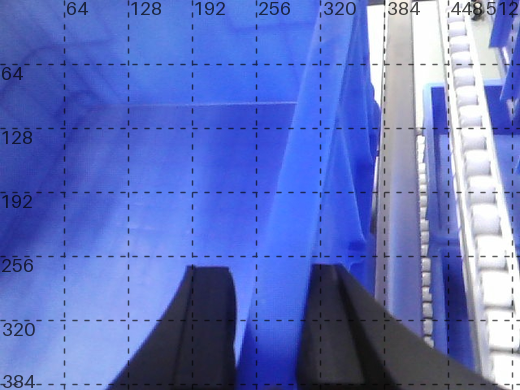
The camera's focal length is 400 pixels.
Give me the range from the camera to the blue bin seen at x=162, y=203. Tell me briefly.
339 mm.
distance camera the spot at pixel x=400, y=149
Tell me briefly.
Depth: 374 mm.
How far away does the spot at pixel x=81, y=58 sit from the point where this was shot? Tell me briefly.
Close to 340 mm.
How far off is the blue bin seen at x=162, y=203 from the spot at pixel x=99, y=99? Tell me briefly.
Roughly 158 mm.
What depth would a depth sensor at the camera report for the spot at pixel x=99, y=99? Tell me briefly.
About 421 mm.
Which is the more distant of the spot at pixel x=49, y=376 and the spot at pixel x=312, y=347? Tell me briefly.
The spot at pixel x=49, y=376 is deeper.
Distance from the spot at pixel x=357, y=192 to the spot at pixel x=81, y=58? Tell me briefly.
Roughly 254 mm in a straight line.
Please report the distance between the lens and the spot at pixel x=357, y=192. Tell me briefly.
301 mm.
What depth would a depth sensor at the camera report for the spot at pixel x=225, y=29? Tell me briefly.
I'd say 328 mm.
